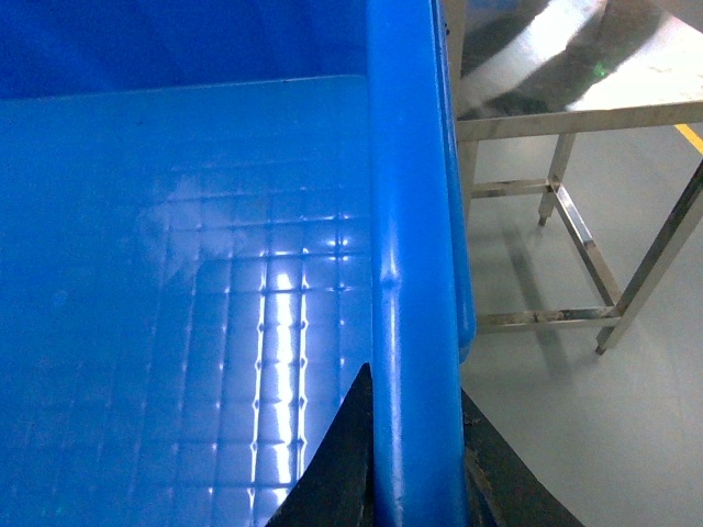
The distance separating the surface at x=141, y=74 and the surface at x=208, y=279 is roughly 15.4 cm.
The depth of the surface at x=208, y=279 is 25.8 cm.
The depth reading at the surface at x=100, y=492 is 22.1 cm.
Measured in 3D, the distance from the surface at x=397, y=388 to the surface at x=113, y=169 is 28.3 cm.
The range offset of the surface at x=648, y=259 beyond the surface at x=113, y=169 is 67.9 cm.
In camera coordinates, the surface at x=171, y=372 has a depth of 24.1 cm.
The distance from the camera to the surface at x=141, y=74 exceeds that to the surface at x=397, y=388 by 22.2 cm.
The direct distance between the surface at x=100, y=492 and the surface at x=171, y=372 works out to 6.6 cm.
